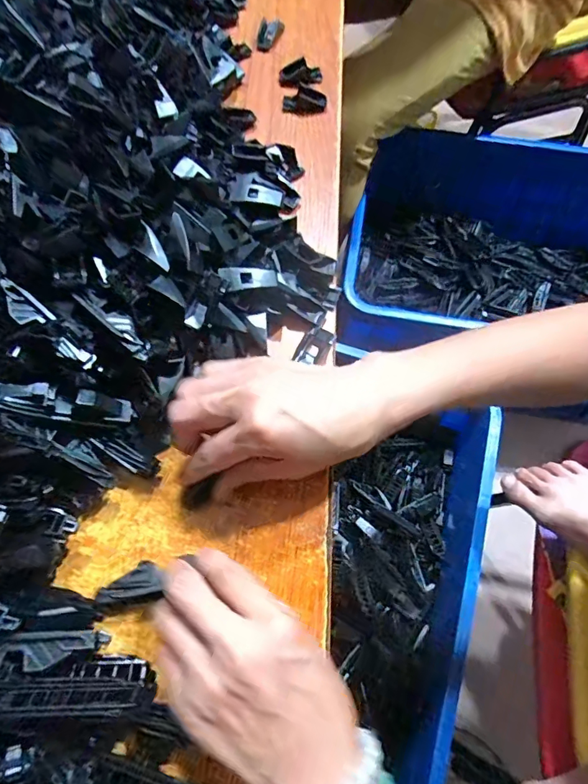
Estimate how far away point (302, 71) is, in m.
0.44
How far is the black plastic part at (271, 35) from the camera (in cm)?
46.3
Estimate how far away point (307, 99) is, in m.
0.42
